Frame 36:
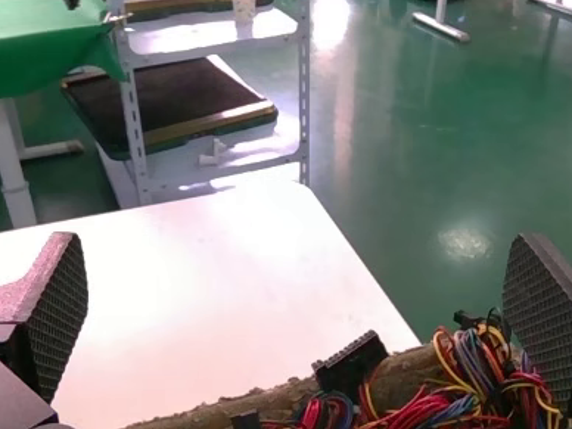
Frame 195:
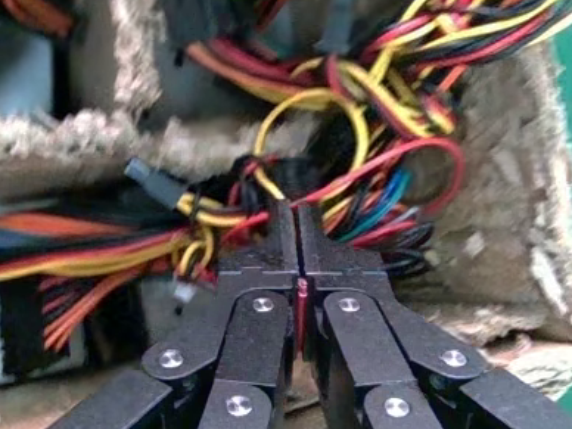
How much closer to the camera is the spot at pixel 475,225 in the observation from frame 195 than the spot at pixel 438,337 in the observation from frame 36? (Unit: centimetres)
24.4 centimetres
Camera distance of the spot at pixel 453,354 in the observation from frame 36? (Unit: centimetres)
Approx. 41.9 centimetres
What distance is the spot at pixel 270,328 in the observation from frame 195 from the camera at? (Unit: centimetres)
Approx. 10.9 centimetres
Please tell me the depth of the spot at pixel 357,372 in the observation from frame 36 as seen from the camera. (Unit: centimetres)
Approx. 43.2 centimetres
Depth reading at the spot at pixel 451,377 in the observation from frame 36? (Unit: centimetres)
Approx. 41.1 centimetres
